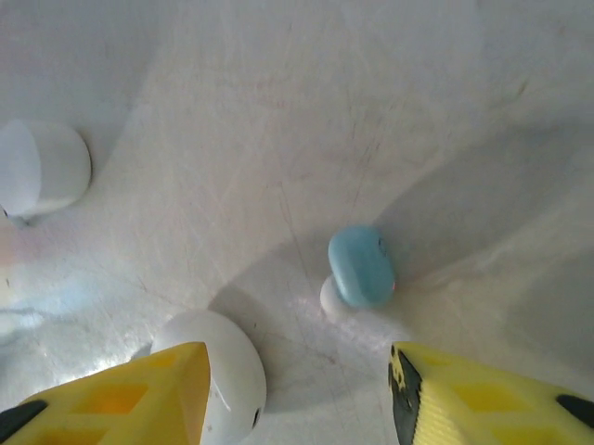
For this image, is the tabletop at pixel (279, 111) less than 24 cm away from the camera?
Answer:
yes
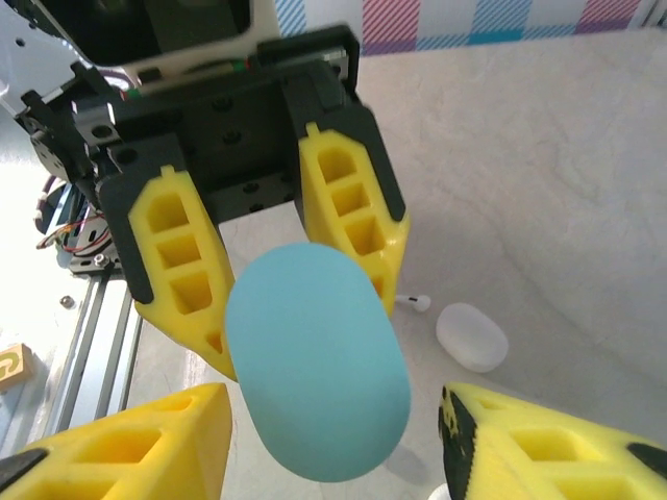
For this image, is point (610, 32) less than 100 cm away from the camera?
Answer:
yes
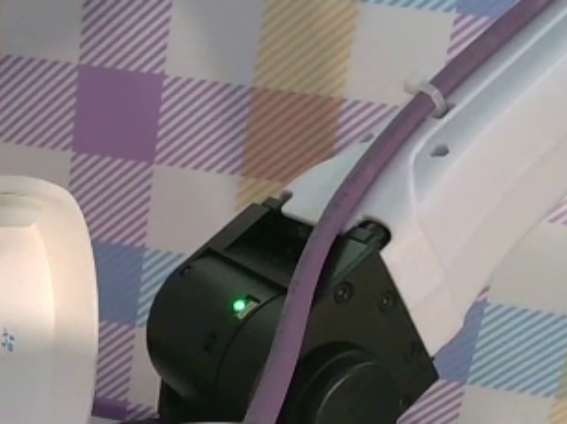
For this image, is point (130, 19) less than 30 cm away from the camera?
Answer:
no
